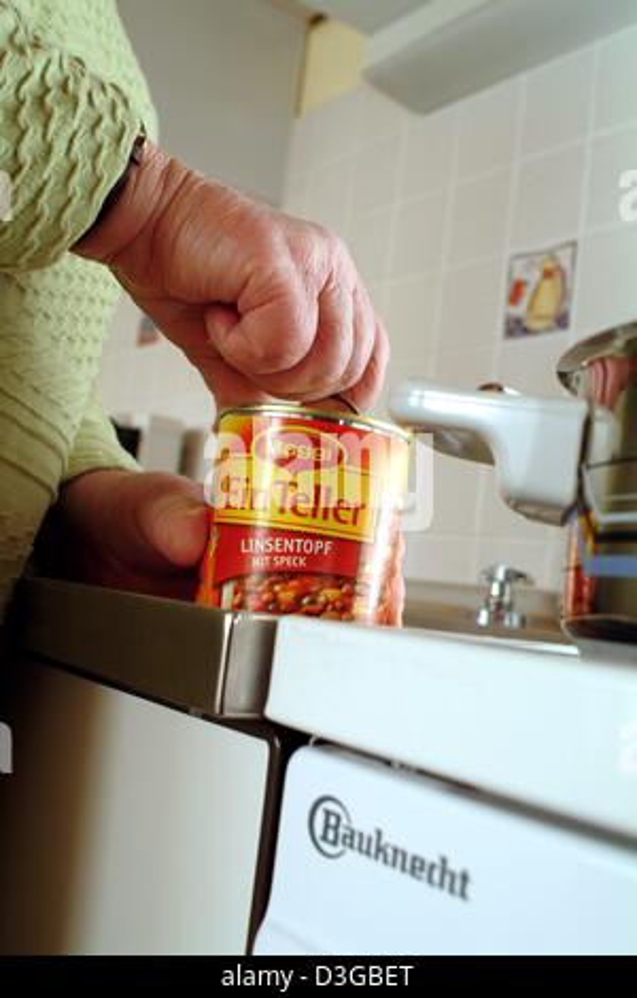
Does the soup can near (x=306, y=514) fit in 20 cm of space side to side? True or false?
True
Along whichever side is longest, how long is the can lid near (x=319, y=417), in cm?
9.9 cm
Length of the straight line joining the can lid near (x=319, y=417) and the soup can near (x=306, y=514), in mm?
51 mm
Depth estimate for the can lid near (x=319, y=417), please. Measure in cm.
81.5 cm
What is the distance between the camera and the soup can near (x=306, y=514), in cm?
80.6 cm
